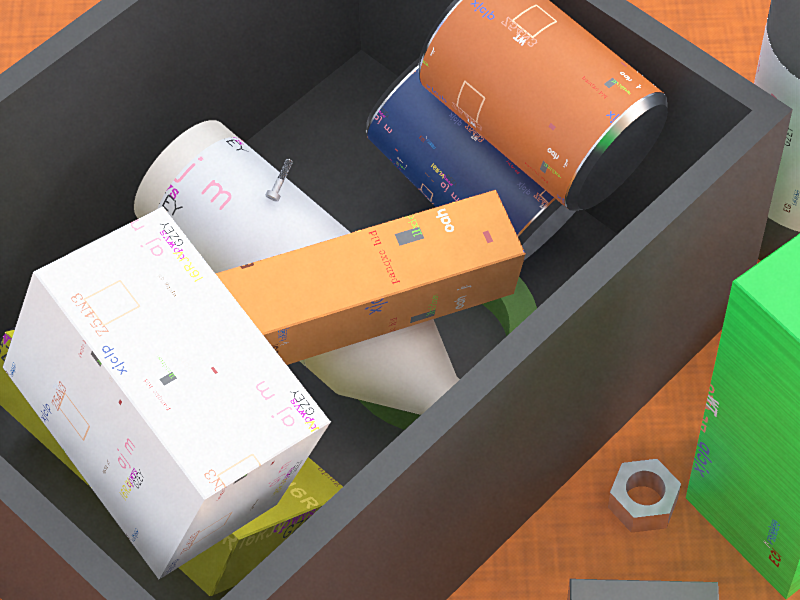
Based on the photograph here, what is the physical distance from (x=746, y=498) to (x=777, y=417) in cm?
8.4

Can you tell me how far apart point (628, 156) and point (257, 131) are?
0.884 feet

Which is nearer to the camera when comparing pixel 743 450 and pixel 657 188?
pixel 743 450

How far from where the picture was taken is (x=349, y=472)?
1026mm

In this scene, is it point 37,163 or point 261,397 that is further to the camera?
point 37,163

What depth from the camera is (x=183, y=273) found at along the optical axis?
829 millimetres

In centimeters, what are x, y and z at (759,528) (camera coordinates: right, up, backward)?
(17.8, -11.3, -96.3)

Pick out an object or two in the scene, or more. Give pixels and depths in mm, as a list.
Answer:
- nut [645, 478]: 1014 mm

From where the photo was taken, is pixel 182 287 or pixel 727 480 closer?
pixel 182 287

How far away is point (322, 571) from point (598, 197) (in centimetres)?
26.2

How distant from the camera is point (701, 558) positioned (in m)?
1.00

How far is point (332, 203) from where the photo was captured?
112.4 centimetres

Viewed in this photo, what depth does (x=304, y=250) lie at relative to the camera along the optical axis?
3.067 feet

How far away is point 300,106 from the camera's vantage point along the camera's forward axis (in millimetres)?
1165

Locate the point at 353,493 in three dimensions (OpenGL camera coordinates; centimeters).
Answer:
(-2.0, -8.2, -83.0)

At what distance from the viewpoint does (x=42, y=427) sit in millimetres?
976

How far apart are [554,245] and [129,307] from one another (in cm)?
35.6

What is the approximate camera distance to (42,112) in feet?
3.23
